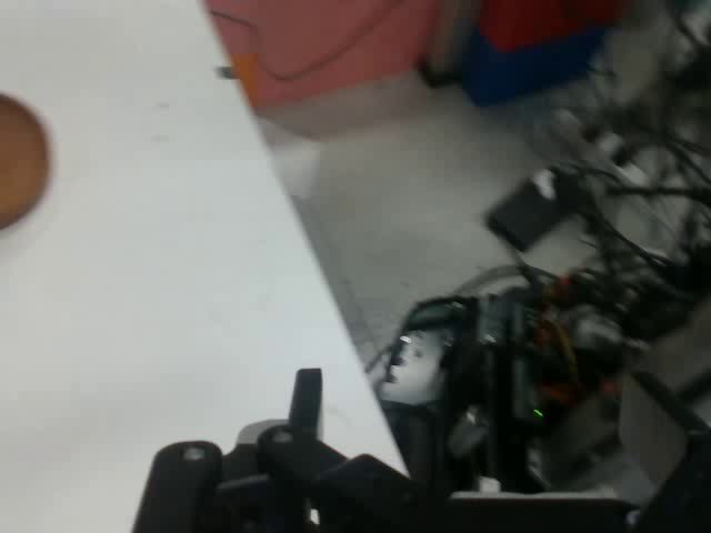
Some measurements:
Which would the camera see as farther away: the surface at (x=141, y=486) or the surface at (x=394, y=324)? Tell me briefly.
It would be the surface at (x=394, y=324).
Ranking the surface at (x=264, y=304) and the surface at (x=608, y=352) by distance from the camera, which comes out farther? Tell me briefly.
The surface at (x=608, y=352) is more distant.
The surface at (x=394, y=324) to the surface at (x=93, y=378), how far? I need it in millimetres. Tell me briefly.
~726 mm
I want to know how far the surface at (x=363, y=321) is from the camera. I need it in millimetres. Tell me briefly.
Depth: 1184 mm.
